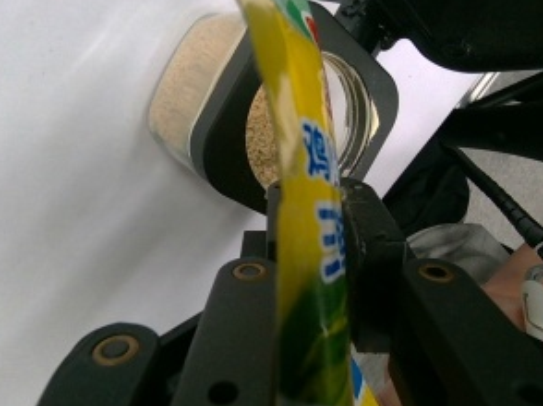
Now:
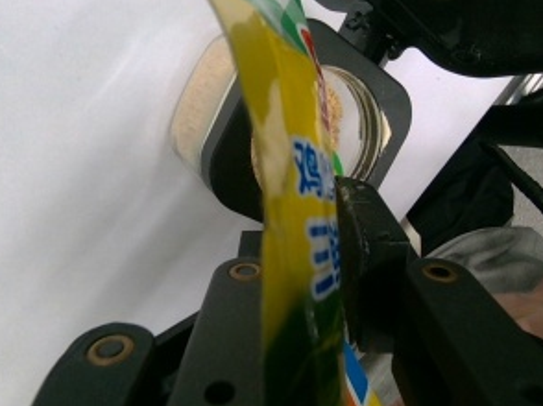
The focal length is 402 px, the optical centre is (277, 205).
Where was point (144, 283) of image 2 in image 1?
[113, 273]
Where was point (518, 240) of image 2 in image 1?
[471, 236]
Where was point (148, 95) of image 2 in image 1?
[126, 73]
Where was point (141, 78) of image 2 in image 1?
[119, 55]
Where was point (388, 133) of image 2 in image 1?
[377, 123]
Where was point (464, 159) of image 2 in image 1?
[426, 157]
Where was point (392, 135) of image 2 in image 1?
[380, 125]
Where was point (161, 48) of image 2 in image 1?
[142, 25]
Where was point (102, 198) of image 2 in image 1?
[71, 182]
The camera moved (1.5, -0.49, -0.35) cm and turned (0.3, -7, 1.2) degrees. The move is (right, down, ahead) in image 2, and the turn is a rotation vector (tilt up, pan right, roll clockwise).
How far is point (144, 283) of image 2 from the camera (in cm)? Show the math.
Same point in image 1: (113, 273)
Lens distortion: small
With the camera's turn undone = (113, 273) rotated by (-0.3, 7, -1.2) degrees = (169, 275)
Parallax in x = 169 - 144 = 25 px
Pixels from centre = 169 - 277 = -108 px
Depth = (focal length * move right - pixels from centre * move ahead) / parallax = (402 * 1.5 - (-108) * (-0.35)) / 25 = (603 - 37.8) / 25 = 565.2 / 25 = 22.6 cm
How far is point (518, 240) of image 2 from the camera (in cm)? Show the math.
Same point in image 1: (471, 236)
Lens distortion: small
With the camera's turn undone = (471, 236) rotated by (-0.3, 7, -1.2) degrees = (536, 235)
Parallax in x = 536 - 518 = 18 px
Pixels from centre = 536 - 277 = 259 px
Depth = (focal length * move right - pixels from centre * move ahead) / parallax = (402 * 1.5 - 259 * (-0.35)) / 18 = (603 - (-90.65)) / 18 = 693.65 / 18 = 38.5 cm
